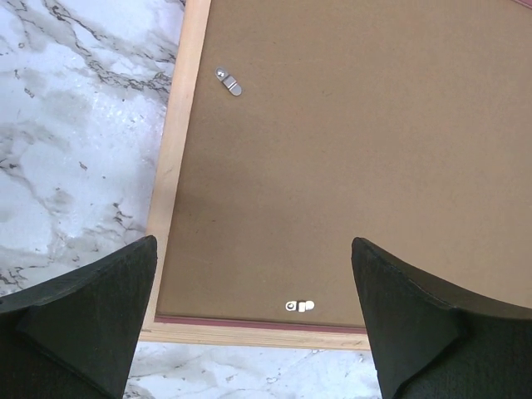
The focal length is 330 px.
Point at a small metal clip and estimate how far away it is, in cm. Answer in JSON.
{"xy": [229, 82], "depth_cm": 22.5}
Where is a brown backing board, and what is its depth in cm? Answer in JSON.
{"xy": [377, 125], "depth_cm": 26.2}
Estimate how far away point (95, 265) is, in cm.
10.7
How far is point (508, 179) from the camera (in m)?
0.306
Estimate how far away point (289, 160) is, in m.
0.246
